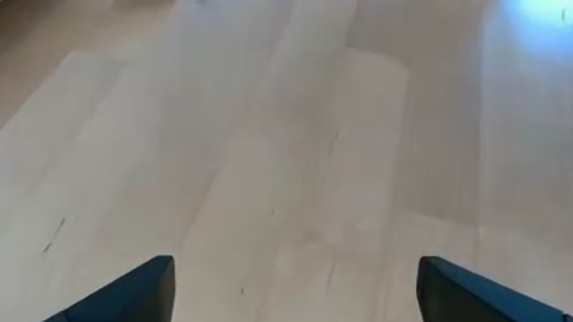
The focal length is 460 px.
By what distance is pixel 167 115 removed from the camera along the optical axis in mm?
280

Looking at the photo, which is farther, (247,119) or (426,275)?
(247,119)

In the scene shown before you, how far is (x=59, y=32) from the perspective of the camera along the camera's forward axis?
33.0 cm

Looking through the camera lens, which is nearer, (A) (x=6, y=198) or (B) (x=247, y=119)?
(A) (x=6, y=198)

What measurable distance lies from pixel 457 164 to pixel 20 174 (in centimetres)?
24.8

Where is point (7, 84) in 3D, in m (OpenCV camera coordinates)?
(-0.186, -0.051, 0.292)

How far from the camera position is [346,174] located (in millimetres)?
257

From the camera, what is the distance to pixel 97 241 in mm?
220

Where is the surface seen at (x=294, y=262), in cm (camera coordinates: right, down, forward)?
(0.4, 5.0, 21.9)

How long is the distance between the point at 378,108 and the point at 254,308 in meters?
0.153

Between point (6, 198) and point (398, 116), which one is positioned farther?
point (398, 116)

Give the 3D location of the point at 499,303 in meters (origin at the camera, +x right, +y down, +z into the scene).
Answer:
(0.037, 0.025, 0.080)

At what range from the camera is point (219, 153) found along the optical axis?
26.2cm

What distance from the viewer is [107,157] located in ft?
0.840

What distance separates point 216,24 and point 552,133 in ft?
0.778

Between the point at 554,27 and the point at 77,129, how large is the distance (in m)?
0.348

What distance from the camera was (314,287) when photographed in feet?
0.695

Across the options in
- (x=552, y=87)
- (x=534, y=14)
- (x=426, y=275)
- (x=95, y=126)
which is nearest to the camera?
(x=426, y=275)

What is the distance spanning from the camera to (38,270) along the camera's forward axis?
20.7cm

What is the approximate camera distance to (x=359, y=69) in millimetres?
318

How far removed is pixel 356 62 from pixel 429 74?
49mm

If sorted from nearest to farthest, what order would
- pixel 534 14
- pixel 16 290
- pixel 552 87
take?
pixel 16 290 → pixel 552 87 → pixel 534 14

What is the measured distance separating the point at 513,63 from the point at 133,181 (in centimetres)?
26.6
